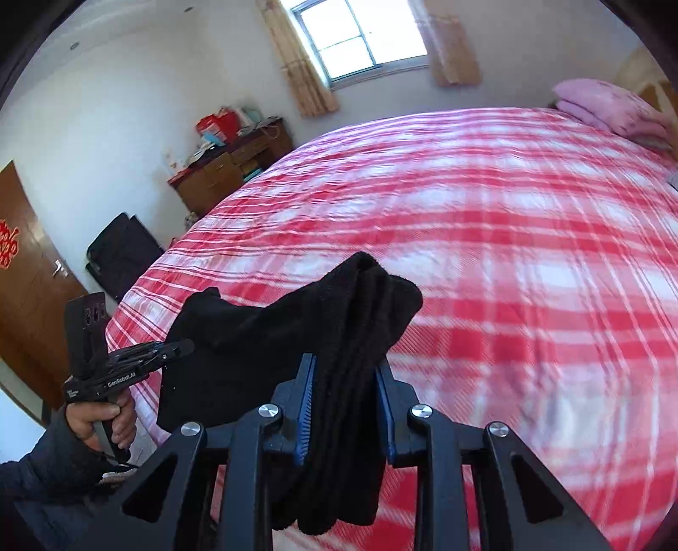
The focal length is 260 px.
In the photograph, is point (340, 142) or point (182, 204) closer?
point (340, 142)

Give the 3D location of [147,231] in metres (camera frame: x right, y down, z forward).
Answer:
(-1.580, -0.483, 1.639)

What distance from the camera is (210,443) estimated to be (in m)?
0.062

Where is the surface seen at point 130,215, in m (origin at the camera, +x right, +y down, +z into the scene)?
(-1.743, -0.624, 1.553)

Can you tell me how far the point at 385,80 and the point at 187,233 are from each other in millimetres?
1939

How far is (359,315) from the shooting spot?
123 mm

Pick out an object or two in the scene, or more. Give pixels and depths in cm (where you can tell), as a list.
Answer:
- door (21, 271)
- dark bag (123, 250): 145.7 cm
- wooden dresser (229, 169): 177.6 cm

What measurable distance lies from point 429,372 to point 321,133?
2.534 metres

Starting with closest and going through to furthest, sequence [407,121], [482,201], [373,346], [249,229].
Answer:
[373,346] < [482,201] < [249,229] < [407,121]

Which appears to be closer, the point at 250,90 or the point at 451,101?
the point at 451,101

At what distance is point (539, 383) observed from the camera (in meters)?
0.137

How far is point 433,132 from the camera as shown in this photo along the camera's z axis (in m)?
0.697

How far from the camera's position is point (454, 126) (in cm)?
70.0

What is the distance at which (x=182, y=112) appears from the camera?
5.585 ft

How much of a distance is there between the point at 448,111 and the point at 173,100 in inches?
94.71

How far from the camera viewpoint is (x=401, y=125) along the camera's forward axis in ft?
2.885

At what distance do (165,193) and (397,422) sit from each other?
2.483 m

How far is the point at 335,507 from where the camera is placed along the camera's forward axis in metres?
0.082
